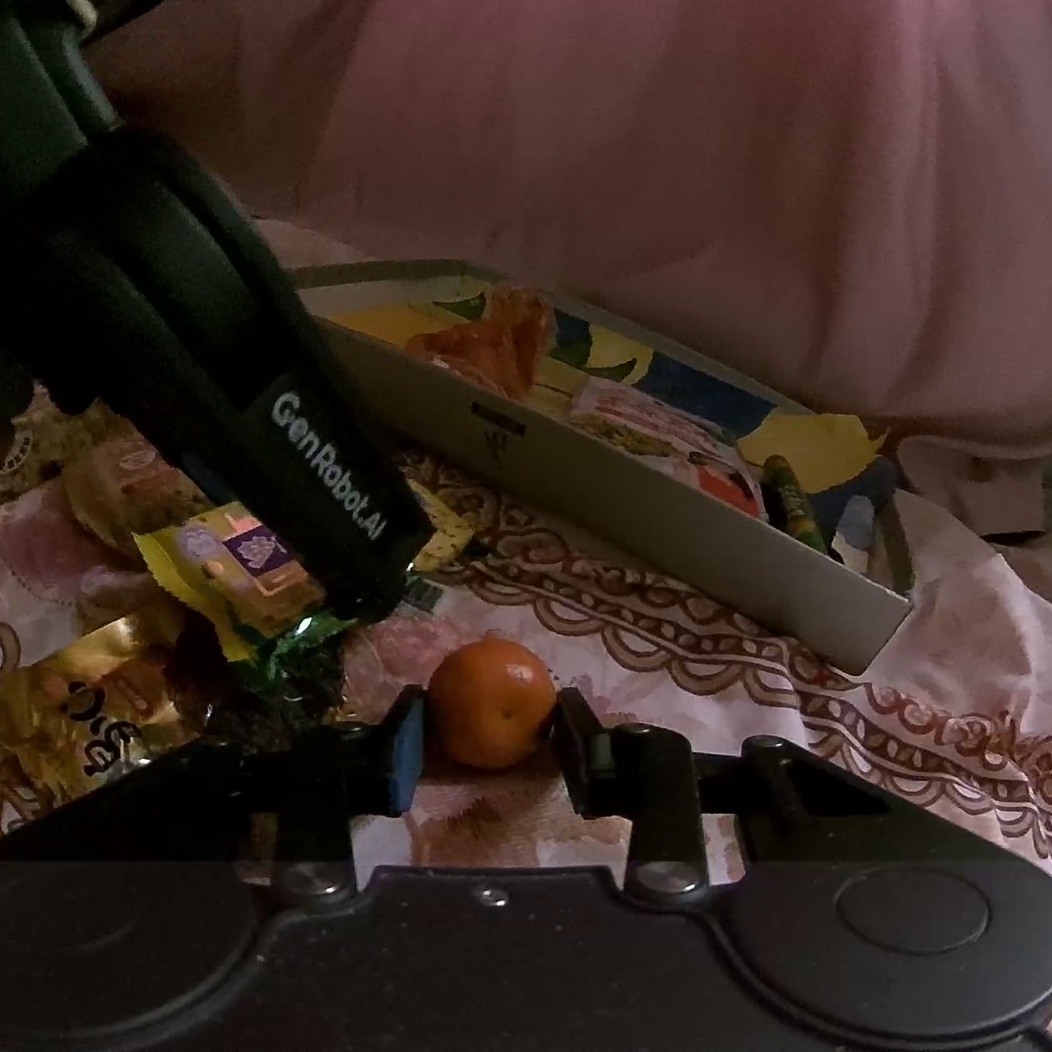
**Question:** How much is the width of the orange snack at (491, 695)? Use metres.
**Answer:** About 0.028 m.

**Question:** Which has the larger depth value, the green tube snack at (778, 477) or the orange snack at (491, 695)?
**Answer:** The green tube snack.

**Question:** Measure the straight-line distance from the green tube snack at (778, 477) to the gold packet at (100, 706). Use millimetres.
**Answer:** About 312 mm.

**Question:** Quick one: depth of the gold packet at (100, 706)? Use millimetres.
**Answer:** About 124 mm.

